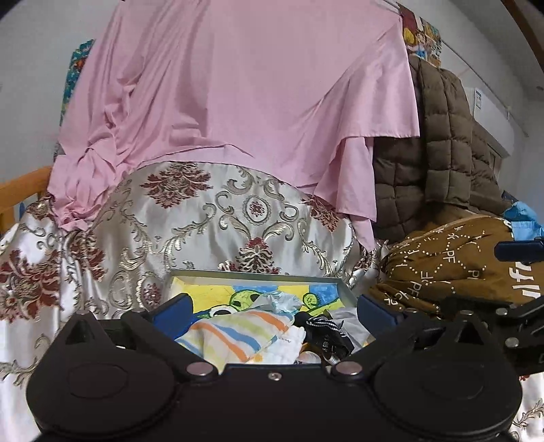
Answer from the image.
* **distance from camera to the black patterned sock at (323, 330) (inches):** 12.7
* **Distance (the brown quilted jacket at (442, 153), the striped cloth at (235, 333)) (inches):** 26.8
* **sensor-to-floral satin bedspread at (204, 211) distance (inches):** 19.4
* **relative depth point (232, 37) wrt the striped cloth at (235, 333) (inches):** 16.6
